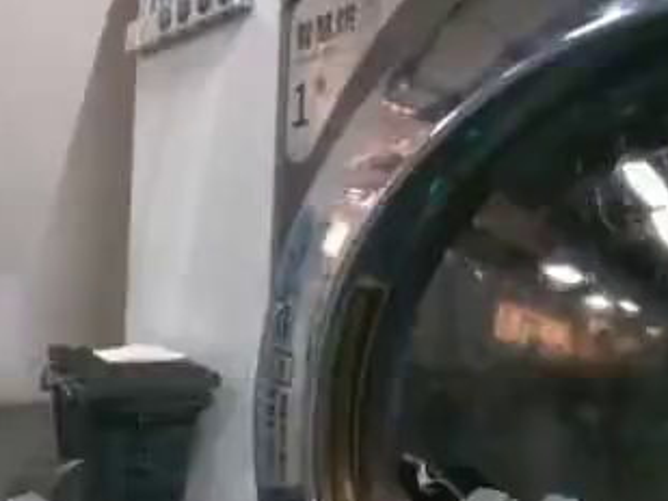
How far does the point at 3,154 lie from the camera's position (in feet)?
4.928

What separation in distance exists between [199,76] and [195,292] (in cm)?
58.9

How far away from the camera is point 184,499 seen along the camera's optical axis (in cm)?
177.1

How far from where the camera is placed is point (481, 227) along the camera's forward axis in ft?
1.472

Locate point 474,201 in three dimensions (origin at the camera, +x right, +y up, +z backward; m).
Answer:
(0.080, 0.028, -0.438)

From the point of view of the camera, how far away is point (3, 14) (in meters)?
1.411

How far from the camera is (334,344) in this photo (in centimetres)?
43.8

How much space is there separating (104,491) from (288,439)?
136.9 cm

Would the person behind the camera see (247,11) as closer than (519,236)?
No

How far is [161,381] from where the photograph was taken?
5.565 feet

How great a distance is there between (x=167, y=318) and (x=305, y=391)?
161.2 cm

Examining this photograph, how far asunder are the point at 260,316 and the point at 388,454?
1263 mm

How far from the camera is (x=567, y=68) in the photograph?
373 millimetres

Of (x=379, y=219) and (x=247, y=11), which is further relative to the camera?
(x=247, y=11)

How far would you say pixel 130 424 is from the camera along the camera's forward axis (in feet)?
5.415

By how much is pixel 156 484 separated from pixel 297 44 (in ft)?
4.698

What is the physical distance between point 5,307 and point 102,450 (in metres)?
1.558

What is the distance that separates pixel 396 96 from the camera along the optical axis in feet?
1.394

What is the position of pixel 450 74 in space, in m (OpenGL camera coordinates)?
(0.061, 0.094, -0.405)

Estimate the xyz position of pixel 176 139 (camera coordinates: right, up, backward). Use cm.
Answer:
(-45.1, 31.6, -198.6)

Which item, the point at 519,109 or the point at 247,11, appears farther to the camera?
the point at 247,11
